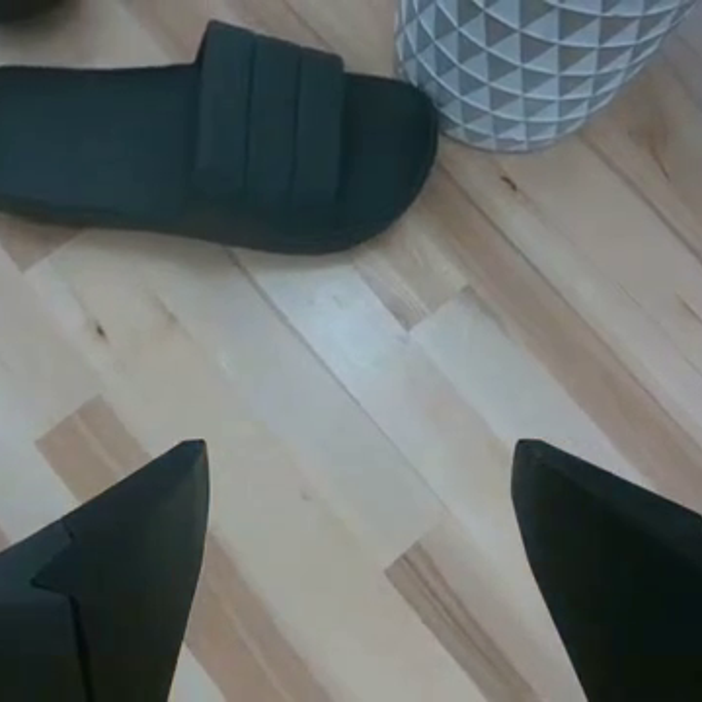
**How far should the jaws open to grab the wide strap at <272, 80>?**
Close to 6.6 cm.

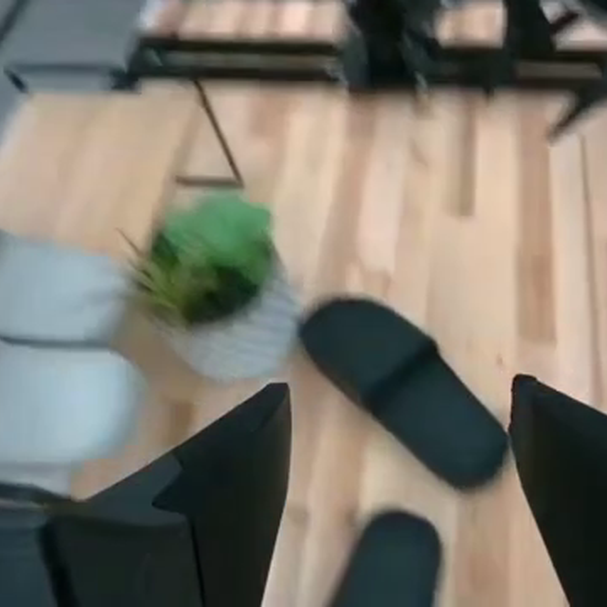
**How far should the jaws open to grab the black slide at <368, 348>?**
Close to 8.7 cm.

